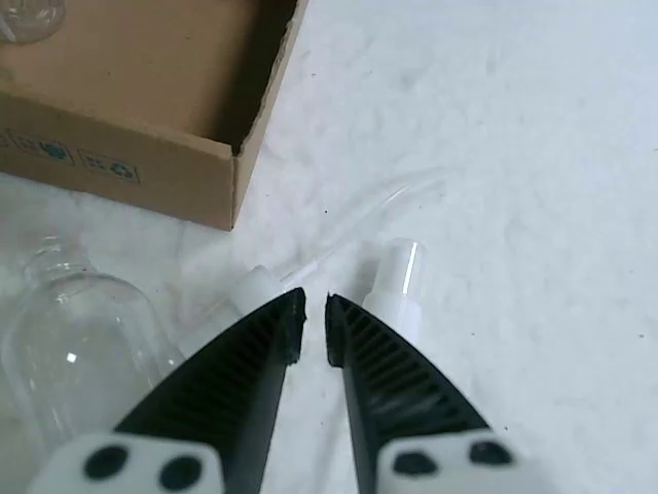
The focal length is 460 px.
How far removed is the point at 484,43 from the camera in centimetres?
27.7

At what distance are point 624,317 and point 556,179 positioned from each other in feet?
0.25

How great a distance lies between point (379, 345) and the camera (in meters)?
0.11

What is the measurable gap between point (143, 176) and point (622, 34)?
0.32 meters

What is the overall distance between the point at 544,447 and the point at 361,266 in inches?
3.94

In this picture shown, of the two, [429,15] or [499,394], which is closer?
[499,394]

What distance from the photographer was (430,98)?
9.73 inches

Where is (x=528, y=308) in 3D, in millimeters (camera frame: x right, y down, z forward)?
(84, 27, 205)

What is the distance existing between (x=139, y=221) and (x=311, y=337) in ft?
0.27

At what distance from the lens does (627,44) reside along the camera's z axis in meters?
0.31

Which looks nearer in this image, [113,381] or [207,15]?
[113,381]

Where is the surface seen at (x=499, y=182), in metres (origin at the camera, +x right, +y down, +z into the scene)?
(0.080, -0.032, 0.233)

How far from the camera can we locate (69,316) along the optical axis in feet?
0.53

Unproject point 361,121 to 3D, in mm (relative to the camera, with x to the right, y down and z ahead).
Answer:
(11, -62, 230)

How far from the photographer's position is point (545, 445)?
0.18 meters

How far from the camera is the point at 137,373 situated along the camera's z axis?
15.9 cm

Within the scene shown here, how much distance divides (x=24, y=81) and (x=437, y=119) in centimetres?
19.0

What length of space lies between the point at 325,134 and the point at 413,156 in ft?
0.15

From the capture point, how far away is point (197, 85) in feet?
0.70

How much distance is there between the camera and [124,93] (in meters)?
0.20
